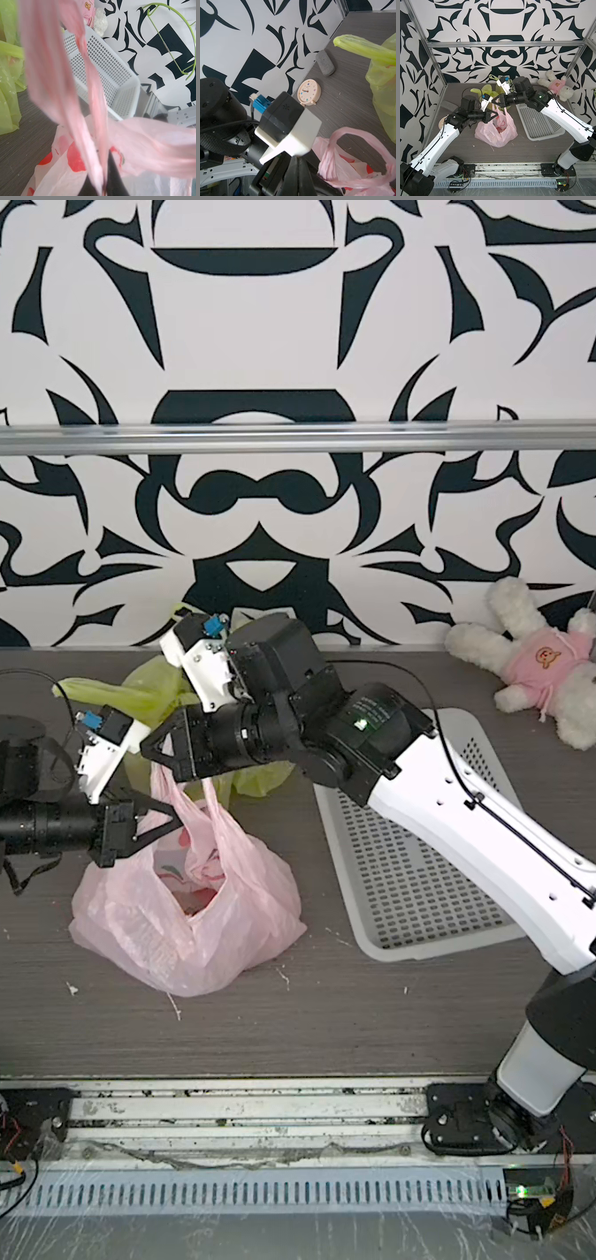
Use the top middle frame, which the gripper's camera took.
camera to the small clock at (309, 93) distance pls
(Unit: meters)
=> 0.545 meters
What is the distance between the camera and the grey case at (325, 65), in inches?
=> 21.1 inches
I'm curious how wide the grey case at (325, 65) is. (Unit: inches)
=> 2.5 inches
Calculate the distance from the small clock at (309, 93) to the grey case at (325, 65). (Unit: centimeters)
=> 14.9 centimeters
